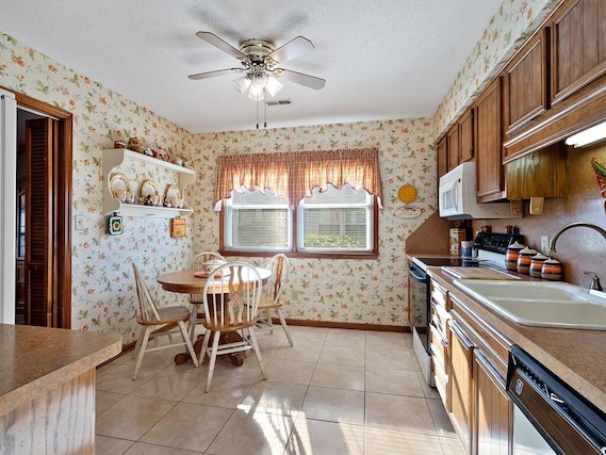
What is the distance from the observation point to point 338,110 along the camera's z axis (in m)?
3.33

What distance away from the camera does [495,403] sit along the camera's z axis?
48.4 inches

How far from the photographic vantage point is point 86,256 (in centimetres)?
260

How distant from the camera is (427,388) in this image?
238cm

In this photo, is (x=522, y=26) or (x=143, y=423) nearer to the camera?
(x=522, y=26)

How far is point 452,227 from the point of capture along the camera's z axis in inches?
139

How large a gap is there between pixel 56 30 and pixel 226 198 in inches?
89.4

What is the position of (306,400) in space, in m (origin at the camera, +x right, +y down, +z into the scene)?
(0.02, 1.21, 2.21)

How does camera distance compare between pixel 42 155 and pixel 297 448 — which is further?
pixel 42 155

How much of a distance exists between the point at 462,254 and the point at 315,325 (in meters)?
1.82

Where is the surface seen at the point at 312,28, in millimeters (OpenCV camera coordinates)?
(57, -1238, 1968)

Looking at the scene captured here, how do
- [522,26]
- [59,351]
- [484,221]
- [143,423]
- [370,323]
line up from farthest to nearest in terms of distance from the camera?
[370,323] > [484,221] > [143,423] > [522,26] > [59,351]

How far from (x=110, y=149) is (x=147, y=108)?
2.61 feet

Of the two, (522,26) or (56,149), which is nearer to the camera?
(522,26)

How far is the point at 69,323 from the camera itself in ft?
8.04

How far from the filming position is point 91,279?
2.63 meters

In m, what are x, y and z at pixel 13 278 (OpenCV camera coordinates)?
(-1.35, 0.24, 1.44)

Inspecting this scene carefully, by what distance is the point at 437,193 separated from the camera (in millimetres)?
3596

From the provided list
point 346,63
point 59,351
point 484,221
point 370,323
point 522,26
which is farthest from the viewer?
point 370,323

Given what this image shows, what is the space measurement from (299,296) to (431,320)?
179cm

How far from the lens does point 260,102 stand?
10.4 ft

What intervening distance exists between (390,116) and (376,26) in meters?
1.70

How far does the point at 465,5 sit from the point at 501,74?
441mm
